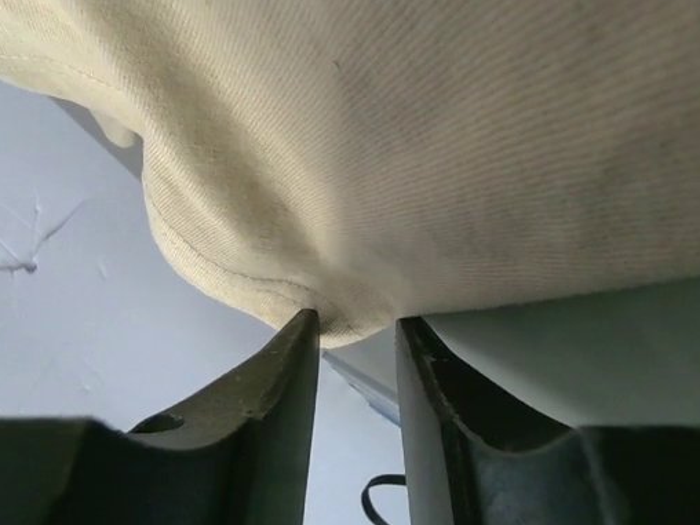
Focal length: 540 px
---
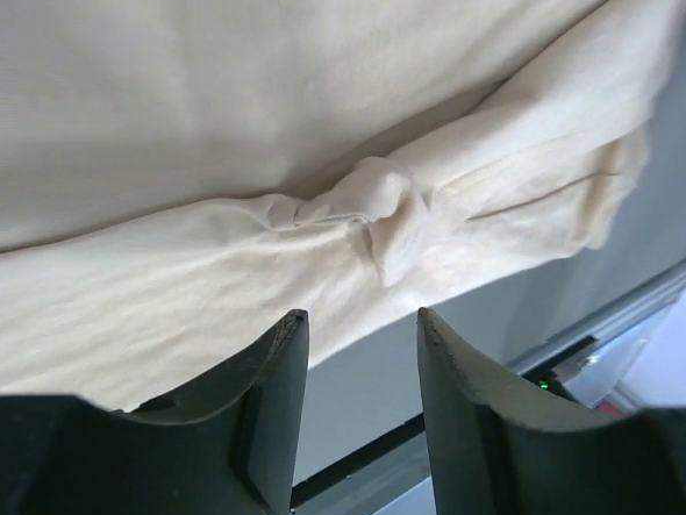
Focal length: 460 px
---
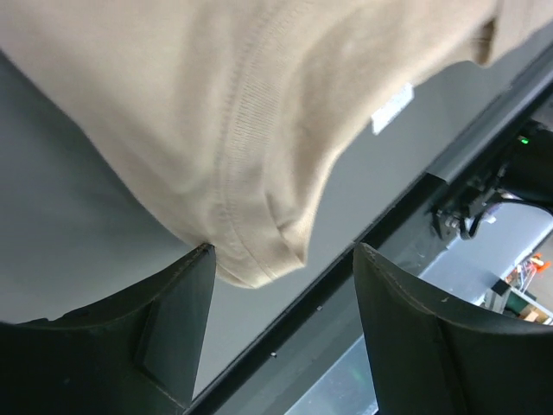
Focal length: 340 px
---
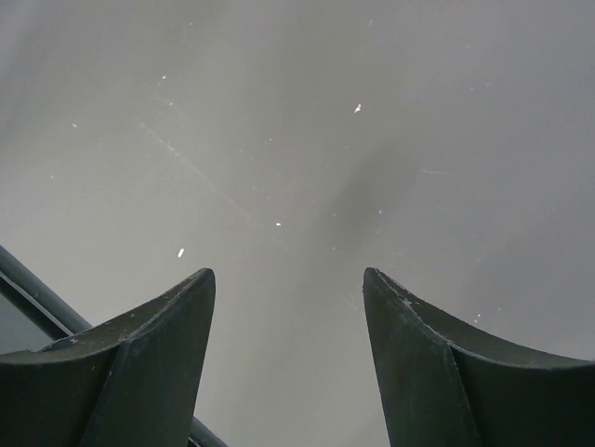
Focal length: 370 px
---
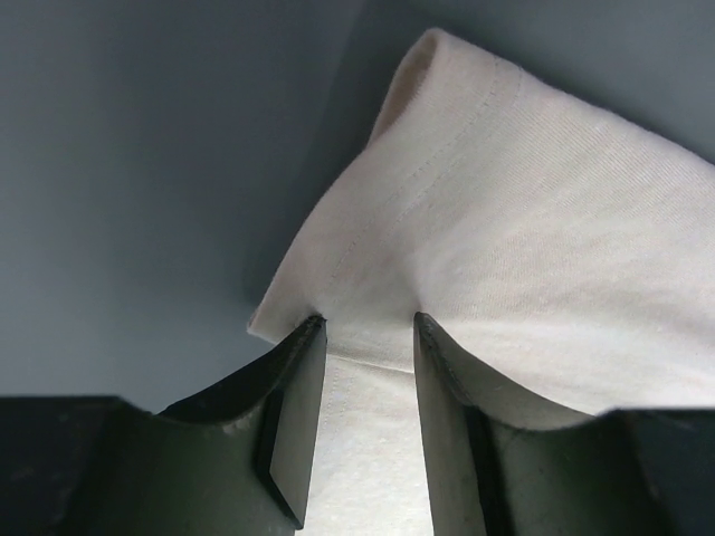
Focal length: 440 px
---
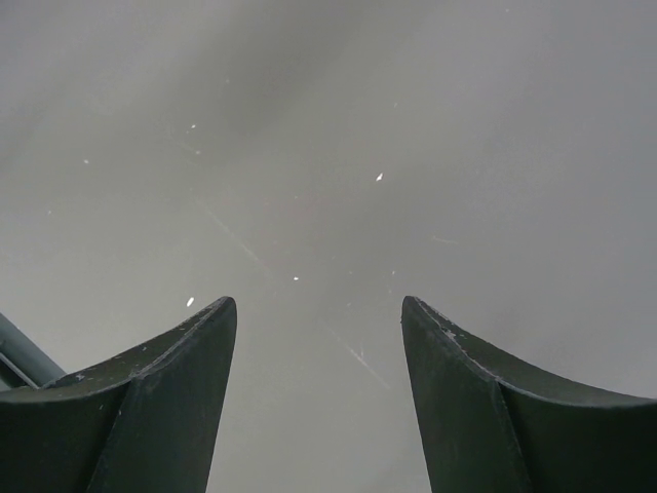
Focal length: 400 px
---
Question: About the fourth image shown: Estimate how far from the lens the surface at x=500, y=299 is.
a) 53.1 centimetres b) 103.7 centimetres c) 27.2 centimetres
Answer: c

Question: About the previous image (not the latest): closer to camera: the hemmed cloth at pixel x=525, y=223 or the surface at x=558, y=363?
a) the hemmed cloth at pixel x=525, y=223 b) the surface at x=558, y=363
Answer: a

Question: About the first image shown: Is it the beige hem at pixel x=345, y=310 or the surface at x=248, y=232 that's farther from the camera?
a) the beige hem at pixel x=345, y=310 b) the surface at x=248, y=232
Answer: a

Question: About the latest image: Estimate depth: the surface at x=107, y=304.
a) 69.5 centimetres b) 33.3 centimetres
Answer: b

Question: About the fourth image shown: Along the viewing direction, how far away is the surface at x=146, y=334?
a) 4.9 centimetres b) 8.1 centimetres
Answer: b

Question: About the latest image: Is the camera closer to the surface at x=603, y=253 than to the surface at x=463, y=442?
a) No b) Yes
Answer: a

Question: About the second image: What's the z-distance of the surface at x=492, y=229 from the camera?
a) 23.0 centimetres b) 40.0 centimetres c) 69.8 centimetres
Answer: a

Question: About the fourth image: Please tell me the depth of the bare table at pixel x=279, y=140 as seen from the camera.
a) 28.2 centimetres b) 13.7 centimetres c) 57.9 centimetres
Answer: a

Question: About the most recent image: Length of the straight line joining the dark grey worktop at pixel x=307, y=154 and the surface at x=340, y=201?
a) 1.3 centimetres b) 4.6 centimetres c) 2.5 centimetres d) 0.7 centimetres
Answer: b

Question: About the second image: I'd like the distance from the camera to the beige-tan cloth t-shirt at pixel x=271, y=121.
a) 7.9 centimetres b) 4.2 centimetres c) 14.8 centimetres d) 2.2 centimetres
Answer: c

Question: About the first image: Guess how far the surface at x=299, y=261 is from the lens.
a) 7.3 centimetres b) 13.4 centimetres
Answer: b

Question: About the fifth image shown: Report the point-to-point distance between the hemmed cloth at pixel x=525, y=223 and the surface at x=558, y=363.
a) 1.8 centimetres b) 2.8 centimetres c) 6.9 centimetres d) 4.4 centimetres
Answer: c

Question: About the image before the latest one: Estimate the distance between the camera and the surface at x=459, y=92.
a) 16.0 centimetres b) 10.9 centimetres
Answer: b

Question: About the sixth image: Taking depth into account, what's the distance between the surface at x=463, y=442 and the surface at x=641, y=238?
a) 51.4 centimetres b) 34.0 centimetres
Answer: b

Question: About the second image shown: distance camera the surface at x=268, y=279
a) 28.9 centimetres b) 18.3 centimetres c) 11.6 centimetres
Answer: b

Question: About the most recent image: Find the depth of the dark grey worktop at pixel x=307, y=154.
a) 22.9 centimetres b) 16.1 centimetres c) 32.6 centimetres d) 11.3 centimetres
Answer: c

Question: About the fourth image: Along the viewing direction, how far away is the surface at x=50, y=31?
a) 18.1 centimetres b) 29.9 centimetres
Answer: b

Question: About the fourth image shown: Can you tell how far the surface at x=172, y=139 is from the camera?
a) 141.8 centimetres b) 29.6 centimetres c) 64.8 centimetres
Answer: b

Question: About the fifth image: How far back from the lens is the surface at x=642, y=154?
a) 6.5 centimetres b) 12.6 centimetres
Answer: b

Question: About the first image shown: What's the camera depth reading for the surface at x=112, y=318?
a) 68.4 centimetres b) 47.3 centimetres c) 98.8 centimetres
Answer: b

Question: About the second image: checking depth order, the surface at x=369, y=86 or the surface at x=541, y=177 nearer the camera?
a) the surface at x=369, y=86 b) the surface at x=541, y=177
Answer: a

